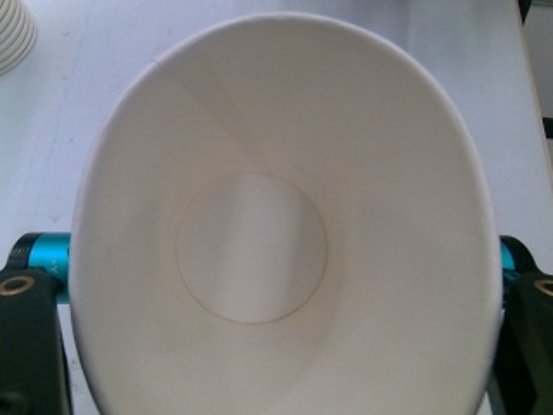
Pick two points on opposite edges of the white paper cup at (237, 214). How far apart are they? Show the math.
Physical span ≈ 8.5 cm
Edge pixels: (76, 214), (491, 214)
Apparent span = 491 - 76 = 415 px
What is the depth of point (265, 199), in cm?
12.5
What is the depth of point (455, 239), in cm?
7.9
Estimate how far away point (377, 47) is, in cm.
8.3
